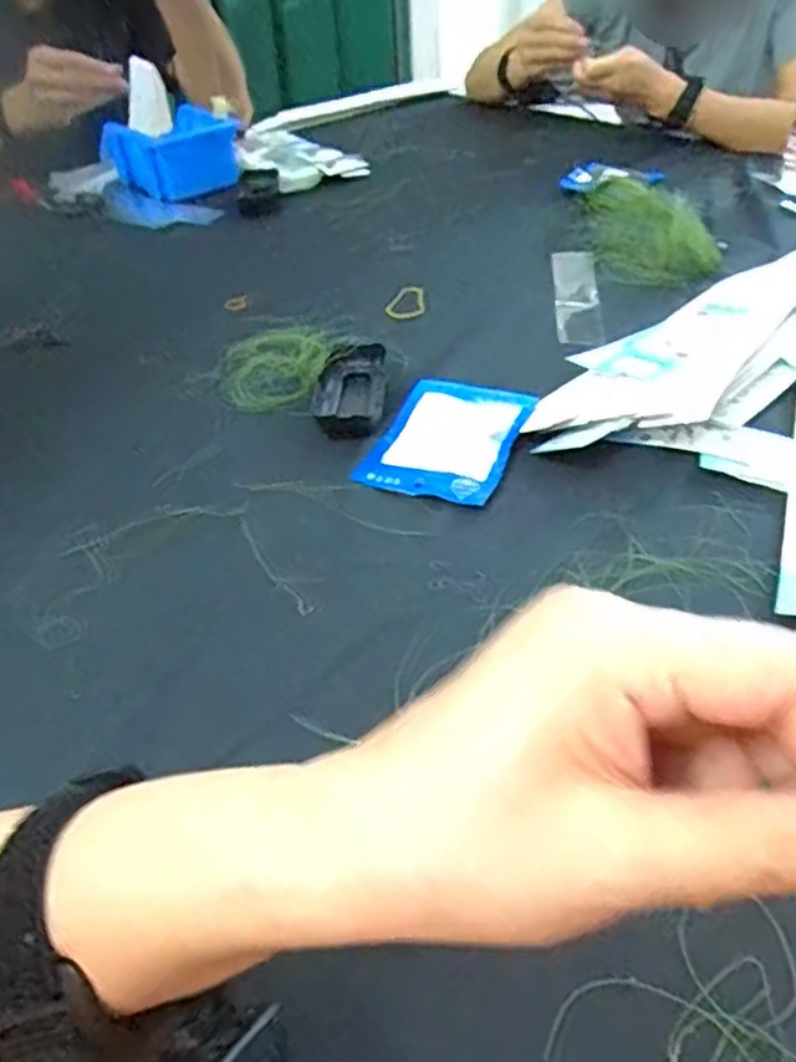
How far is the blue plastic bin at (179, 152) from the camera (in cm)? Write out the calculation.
Edge pixels: (99, 153), (236, 153)
Actual span ≈ 16.2 cm
Span in the image = 236 - 99 = 137 px
Focal length ≈ 790 px
Distance = focal length × actual span / span in the image = 790 × 16.2 / 137 = 93.4 cm
